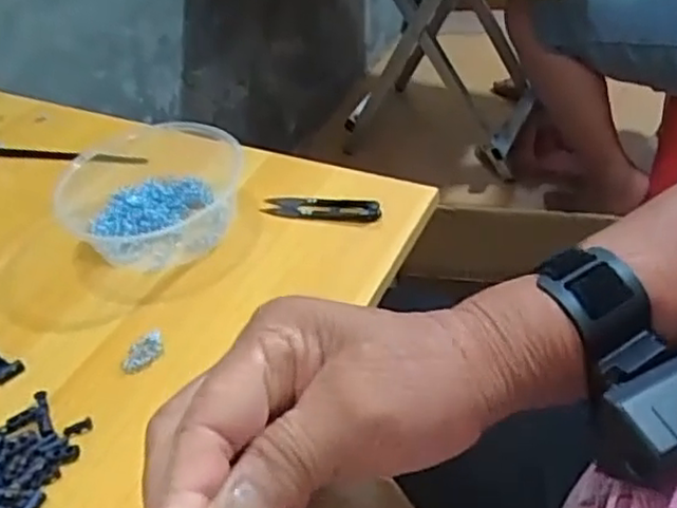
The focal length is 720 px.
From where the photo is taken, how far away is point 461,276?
104.8 cm

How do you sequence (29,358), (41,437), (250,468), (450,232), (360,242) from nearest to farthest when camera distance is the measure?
1. (250,468)
2. (41,437)
3. (29,358)
4. (360,242)
5. (450,232)

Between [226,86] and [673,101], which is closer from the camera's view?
[673,101]

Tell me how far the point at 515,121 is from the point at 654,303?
1.334 m

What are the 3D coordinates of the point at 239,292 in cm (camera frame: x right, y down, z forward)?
(-7.5, 2.8, 57.9)

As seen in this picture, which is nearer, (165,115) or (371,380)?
(371,380)

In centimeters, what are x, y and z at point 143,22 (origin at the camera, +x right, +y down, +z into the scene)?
(-28.4, -34.3, 109.2)

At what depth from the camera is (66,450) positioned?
1.591ft

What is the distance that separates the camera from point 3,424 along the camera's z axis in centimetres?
51.0

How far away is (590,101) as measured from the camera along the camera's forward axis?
105.5 cm

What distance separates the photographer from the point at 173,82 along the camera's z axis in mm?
1157

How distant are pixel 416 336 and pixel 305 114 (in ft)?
3.925

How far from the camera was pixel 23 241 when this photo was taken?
62.8 cm

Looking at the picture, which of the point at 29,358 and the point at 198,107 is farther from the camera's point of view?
the point at 198,107

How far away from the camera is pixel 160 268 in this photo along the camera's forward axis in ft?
1.973

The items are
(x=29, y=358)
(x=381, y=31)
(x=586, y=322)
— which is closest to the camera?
(x=586, y=322)

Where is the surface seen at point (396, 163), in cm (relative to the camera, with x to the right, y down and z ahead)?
(12.5, -19.4, 151.6)

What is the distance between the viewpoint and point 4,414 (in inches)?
20.30

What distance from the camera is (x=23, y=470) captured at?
0.479m

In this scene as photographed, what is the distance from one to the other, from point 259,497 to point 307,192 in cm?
41.9

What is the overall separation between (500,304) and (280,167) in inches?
15.89

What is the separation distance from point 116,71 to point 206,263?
1.921 feet

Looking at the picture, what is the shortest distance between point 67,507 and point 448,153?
122.0 centimetres
